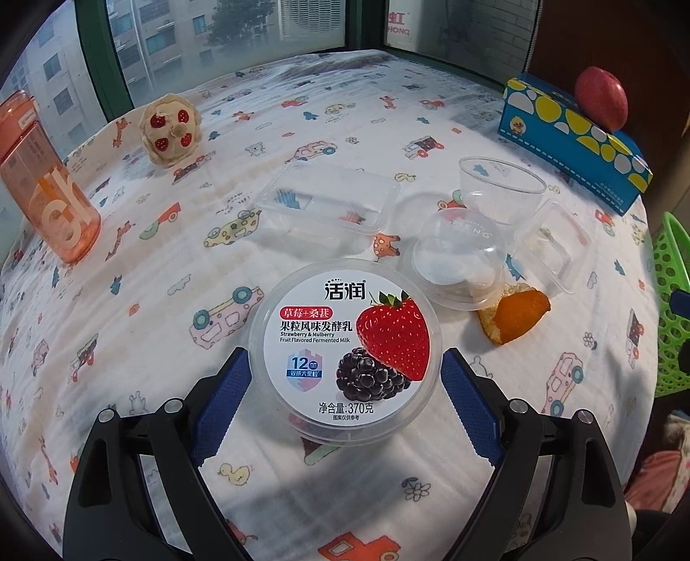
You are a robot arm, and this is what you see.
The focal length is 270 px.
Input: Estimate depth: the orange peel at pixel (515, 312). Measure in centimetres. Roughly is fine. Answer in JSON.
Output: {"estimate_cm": 13}
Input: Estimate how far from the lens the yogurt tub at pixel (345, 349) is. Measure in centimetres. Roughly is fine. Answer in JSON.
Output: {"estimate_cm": 11}
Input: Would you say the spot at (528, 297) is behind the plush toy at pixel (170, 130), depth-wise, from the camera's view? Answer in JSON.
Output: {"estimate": false}
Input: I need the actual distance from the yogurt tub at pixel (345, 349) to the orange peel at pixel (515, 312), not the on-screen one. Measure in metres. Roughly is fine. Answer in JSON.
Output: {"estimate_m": 0.10}
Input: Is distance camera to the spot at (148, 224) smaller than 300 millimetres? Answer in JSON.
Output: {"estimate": true}
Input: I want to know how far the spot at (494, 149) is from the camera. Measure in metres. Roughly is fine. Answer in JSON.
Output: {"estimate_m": 0.25}
